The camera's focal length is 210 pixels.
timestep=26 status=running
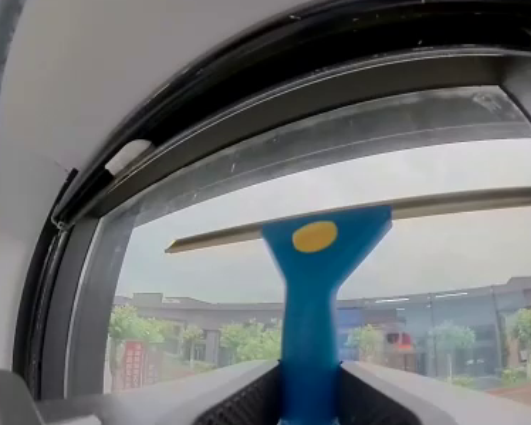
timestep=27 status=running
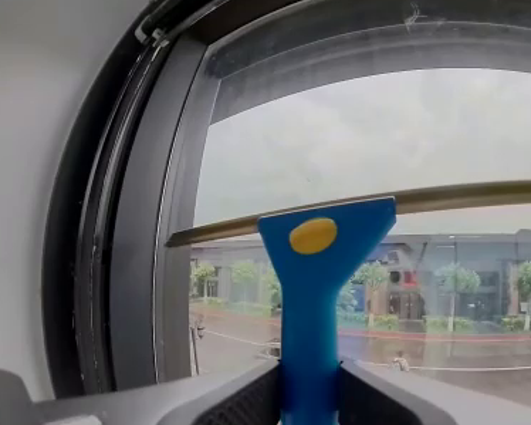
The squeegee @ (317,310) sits 86mm from the camera.
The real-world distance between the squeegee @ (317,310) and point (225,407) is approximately 54mm.
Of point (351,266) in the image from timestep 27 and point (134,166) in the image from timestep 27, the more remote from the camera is point (134,166) in the image from timestep 27.
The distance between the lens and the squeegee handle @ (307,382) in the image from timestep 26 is 77mm.
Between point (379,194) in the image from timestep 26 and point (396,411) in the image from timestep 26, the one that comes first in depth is point (396,411) in the image from timestep 26.
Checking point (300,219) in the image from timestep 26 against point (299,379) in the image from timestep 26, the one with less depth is point (299,379) in the image from timestep 26.
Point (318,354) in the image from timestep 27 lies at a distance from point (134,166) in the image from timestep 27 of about 264mm.
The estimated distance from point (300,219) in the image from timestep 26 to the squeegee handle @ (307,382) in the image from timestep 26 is 88mm.
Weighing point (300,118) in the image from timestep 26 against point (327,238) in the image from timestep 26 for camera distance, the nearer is point (327,238) in the image from timestep 26.
